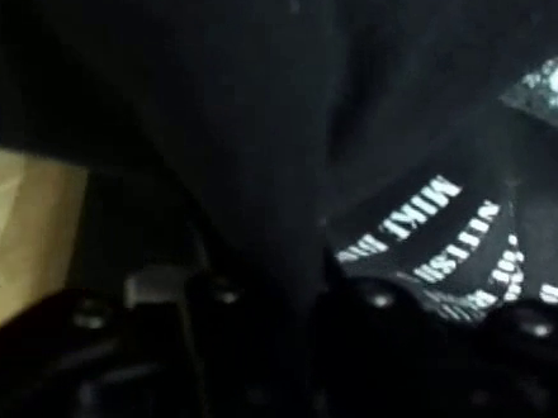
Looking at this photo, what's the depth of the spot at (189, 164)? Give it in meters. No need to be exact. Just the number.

0.14

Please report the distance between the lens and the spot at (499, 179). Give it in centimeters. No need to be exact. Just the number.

21

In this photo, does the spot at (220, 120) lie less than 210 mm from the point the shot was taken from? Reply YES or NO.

YES.

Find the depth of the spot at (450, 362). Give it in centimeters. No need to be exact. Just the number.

11

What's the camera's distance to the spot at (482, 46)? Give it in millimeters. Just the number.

180

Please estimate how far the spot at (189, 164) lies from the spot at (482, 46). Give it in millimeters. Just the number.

69

